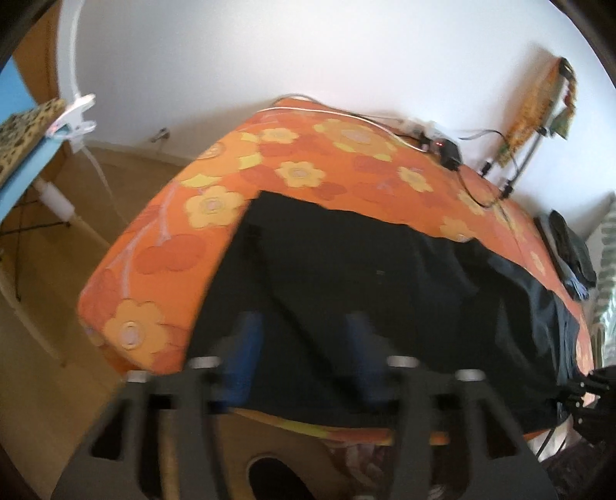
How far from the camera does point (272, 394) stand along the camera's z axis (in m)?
0.136

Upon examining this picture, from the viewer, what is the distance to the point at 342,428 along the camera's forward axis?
12.8cm

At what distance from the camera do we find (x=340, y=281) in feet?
0.654

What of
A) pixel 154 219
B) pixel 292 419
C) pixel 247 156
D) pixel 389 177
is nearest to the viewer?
pixel 292 419

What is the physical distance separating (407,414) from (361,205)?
256 millimetres

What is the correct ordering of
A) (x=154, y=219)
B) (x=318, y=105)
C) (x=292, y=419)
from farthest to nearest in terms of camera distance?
1. (x=318, y=105)
2. (x=154, y=219)
3. (x=292, y=419)

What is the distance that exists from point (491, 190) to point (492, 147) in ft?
0.426

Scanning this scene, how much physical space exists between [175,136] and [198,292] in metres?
0.797

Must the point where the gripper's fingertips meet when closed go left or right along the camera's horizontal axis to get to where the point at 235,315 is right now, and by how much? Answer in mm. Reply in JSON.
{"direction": "left", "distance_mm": 51}

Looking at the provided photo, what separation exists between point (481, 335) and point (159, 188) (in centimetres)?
91.5

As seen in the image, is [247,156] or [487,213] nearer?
[247,156]

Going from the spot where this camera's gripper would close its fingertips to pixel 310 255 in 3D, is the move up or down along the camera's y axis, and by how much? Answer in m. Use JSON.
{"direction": "up", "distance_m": 0.034}

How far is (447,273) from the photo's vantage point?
22.8 cm

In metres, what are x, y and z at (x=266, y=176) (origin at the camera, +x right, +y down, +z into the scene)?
(-0.046, -0.098, 0.282)

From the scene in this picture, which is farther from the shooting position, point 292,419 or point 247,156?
point 247,156

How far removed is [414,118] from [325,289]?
507mm

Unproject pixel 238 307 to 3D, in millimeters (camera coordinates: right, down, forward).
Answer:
(-49, 40, 171)

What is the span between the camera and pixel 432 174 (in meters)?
0.396

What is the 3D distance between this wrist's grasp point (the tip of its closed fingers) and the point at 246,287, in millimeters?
69

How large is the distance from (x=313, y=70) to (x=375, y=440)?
2.247ft

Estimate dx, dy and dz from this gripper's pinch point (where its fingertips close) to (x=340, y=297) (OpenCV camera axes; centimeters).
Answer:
(3.0, 0.0, 6.0)

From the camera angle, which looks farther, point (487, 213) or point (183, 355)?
point (487, 213)

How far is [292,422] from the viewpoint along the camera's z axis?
0.421ft

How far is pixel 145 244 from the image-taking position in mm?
191

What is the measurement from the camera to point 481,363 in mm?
165

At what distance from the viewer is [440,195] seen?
1.147ft

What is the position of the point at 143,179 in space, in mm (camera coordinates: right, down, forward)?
(-603, -286, 712)
